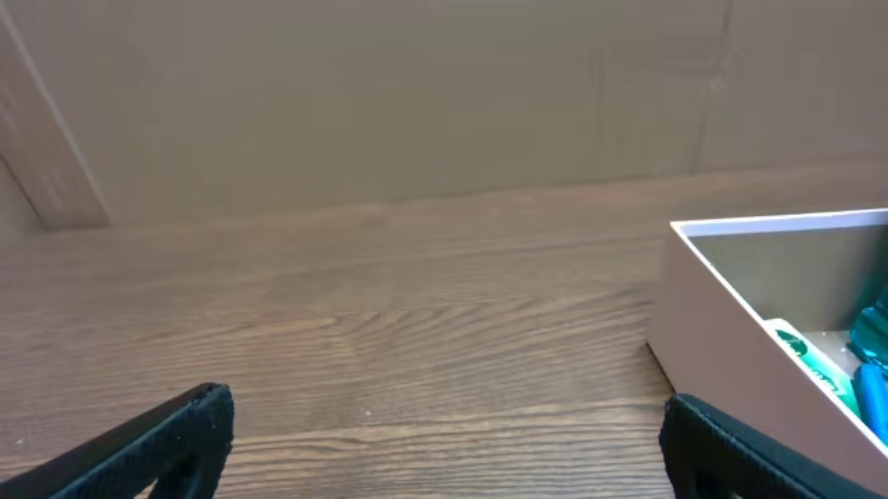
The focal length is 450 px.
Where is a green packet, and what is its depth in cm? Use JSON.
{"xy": [834, 373], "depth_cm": 27.2}
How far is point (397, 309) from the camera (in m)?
0.404
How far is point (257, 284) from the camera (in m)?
0.456
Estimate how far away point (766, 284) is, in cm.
31.3
